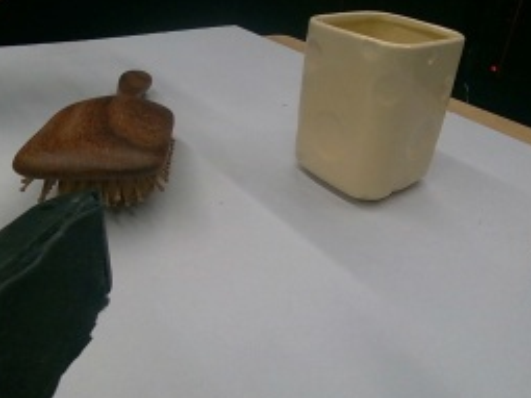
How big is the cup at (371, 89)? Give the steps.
Actual span ≈ 13.5 cm
Opposite edges: (344, 193), (391, 16)
Span in pixels = √((391 − 344)² + (193 − 16)²) = 183 px
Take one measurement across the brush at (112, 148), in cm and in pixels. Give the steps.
Actual span ≈ 9.9 cm
Opposite edges: (42, 190), (171, 114)
Span in pixels = √((171 − 42)² + (190 − 114)²) = 150 px
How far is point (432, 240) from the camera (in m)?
0.280
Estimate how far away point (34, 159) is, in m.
0.234
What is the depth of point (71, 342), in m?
0.076
